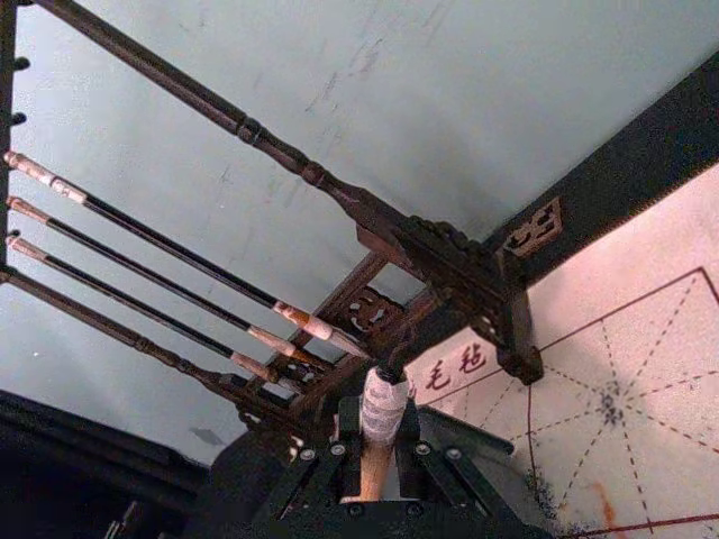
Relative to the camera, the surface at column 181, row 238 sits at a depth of 0.465 m.
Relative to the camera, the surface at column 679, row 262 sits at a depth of 0.206 m.
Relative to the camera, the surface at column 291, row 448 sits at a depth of 0.414 m.
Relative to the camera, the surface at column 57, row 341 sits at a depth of 0.686 m.
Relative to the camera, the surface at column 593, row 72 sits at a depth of 0.283 m.
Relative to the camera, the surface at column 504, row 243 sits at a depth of 0.349 m.
